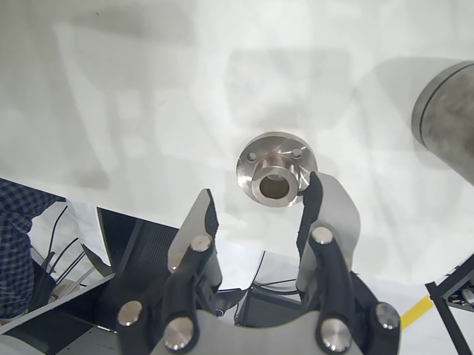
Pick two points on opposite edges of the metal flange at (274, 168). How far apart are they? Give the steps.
Real span ≈ 4.7 cm
Opposite edges: (256, 201), (294, 135)
Span in the image = √((294 − 256)² + (201 − 135)²) = 76 px
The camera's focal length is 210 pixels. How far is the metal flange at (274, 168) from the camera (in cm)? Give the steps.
Depth = focal length × real span ÷ span in the image = 210 × 4.7 ÷ 76 = 13.0 cm
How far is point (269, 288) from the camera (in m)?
1.158
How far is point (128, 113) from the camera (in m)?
0.140
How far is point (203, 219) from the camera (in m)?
0.103
